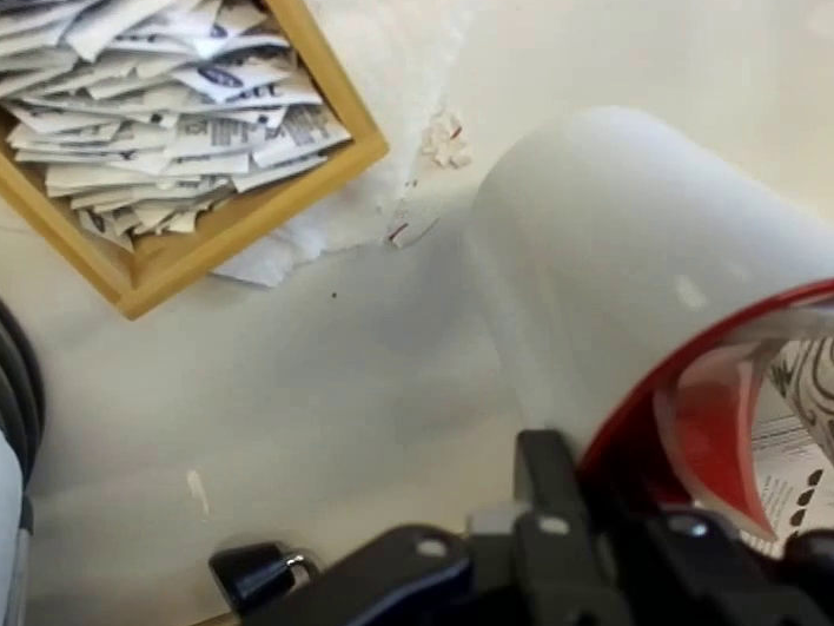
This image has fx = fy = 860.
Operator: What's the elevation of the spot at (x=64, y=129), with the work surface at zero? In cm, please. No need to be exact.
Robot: 6
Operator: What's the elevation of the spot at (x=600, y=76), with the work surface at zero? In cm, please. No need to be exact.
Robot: 0
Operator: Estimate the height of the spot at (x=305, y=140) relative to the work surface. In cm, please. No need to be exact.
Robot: 6
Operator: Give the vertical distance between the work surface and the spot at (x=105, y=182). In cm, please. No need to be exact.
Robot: 6
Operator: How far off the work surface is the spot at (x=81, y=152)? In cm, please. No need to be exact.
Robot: 6
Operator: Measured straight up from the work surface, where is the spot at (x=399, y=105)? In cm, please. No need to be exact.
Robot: 0
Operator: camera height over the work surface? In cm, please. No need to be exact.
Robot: 28
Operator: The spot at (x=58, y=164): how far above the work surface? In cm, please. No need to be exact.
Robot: 5
